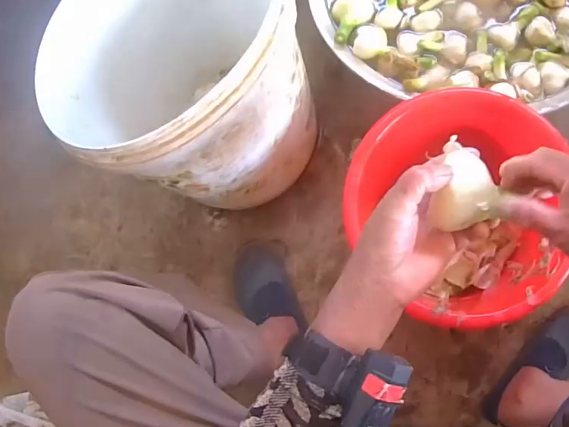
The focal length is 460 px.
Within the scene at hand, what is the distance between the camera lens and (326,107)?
85.3cm

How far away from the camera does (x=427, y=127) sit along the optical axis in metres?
0.530

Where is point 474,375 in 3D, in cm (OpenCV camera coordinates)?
(29.8, 26.4, 67.1)

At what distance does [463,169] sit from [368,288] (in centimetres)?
11.8

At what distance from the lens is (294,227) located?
79.1 cm

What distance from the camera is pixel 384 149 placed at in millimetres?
537

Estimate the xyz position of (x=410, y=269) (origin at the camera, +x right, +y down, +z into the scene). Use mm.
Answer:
(96, 43, 342)

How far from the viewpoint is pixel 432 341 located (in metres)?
0.690

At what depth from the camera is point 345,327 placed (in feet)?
1.124

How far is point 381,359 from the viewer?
12.07 inches

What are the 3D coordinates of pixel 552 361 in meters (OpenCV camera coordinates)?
(0.404, 0.229, 0.598)

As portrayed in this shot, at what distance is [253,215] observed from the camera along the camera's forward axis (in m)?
0.800

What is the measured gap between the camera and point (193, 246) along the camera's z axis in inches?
32.01

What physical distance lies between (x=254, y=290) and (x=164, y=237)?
22.3cm

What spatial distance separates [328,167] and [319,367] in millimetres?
507
